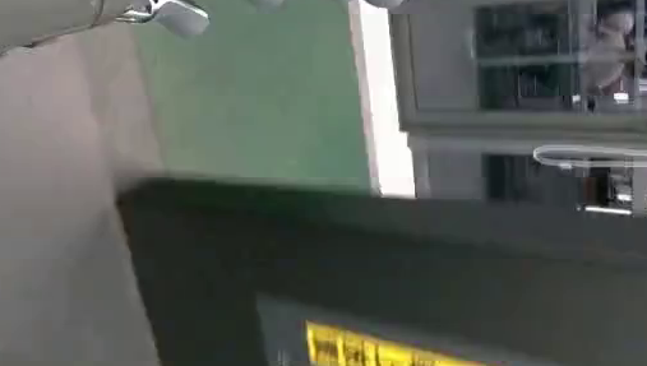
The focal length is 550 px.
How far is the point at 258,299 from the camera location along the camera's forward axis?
0.276 m

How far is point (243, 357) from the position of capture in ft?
0.986

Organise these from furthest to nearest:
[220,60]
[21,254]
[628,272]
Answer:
[220,60], [21,254], [628,272]

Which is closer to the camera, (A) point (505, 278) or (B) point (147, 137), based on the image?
(A) point (505, 278)

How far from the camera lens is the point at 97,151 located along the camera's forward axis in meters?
0.292

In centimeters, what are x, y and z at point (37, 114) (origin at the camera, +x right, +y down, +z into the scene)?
(-14.1, -3.4, 25.6)

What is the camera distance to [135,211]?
11.83 inches

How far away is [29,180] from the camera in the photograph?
10.06 inches

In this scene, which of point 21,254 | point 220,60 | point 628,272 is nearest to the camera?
point 628,272

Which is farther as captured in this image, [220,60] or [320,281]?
[220,60]

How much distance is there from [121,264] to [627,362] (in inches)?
9.80

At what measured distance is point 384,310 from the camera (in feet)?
0.792

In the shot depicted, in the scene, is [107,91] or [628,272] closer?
[628,272]

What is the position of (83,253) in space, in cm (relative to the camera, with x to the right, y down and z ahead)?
(-13.0, 3.8, 28.9)

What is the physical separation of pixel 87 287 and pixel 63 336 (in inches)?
1.06

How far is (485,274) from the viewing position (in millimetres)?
212

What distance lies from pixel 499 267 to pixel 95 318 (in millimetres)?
216

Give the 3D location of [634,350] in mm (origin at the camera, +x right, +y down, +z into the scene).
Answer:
(104, 56, 197)

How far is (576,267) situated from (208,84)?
26.9 cm

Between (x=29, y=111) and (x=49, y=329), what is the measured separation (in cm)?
11.2

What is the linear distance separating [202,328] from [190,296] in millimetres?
21

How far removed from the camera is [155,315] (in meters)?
0.329

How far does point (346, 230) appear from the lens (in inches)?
9.38
